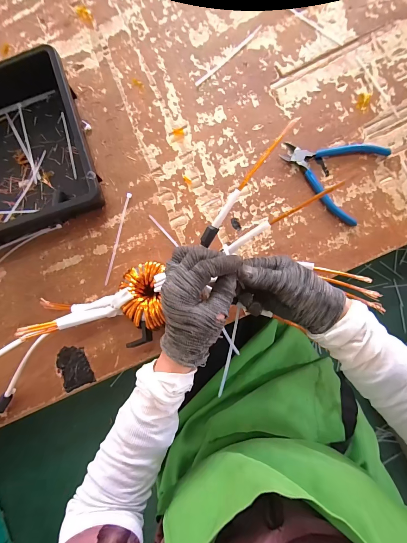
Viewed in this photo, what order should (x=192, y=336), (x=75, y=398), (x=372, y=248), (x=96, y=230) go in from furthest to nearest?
(x=75, y=398) > (x=96, y=230) > (x=372, y=248) > (x=192, y=336)

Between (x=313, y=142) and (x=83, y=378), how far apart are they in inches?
19.49

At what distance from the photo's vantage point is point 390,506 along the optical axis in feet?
0.791

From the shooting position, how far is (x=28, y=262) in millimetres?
426

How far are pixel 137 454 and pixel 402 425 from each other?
0.304m

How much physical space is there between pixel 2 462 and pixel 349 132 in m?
1.657

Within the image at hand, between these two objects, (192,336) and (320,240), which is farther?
(320,240)

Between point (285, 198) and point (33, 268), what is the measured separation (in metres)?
0.407

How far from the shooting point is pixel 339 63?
409mm

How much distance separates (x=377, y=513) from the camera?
0.736ft

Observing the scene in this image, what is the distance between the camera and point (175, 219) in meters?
0.412

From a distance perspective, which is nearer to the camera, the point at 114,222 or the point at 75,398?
the point at 114,222

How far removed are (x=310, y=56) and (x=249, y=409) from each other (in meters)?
0.557

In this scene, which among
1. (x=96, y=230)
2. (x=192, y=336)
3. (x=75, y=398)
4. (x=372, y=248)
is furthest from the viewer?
(x=75, y=398)

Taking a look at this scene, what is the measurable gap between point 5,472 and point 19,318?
1.196 metres

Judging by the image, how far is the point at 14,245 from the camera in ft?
1.414

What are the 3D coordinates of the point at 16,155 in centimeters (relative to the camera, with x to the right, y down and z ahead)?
(-30.7, -19.0, 43.6)

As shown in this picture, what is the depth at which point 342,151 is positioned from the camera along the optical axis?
0.396 meters

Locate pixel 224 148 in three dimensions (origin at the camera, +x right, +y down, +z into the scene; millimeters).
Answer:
(33, -192, 414)

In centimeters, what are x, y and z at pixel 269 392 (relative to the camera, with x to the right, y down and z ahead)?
(10.7, 19.8, 43.4)

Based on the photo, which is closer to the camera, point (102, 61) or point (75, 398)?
point (102, 61)

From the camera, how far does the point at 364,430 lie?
44.8 cm

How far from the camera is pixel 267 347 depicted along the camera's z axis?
19.03 inches
